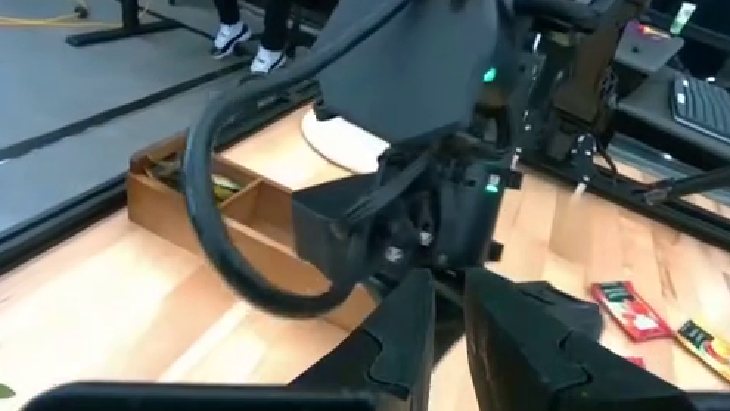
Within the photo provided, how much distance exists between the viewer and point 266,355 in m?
0.352

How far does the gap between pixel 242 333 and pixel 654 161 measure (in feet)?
2.686

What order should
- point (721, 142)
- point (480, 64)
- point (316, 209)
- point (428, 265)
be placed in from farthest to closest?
point (721, 142) > point (428, 265) > point (316, 209) > point (480, 64)

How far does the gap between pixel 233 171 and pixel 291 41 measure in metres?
2.516

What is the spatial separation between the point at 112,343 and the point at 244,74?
2.549 m

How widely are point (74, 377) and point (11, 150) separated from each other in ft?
5.803

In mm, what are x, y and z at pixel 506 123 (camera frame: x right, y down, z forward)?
(67, -39, 222)

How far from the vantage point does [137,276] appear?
384 mm

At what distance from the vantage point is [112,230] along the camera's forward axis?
0.415 meters

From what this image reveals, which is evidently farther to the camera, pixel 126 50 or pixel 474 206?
pixel 126 50

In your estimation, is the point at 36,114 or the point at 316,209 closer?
the point at 316,209

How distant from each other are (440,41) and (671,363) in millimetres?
443

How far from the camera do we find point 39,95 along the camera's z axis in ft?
6.643

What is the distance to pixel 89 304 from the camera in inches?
13.87

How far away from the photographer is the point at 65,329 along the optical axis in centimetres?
33.2

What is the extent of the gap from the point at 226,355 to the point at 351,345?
0.304 metres

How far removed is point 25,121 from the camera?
1.866 meters

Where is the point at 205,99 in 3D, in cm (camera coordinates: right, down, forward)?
(-76.1, -51.0, 233.7)

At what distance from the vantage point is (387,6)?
164 millimetres

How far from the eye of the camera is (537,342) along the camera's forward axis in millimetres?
70

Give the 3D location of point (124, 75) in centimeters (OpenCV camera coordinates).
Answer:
(-114.0, -61.7, 232.8)

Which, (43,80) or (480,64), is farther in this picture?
(43,80)

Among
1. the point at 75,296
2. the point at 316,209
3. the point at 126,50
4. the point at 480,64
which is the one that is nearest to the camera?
the point at 480,64
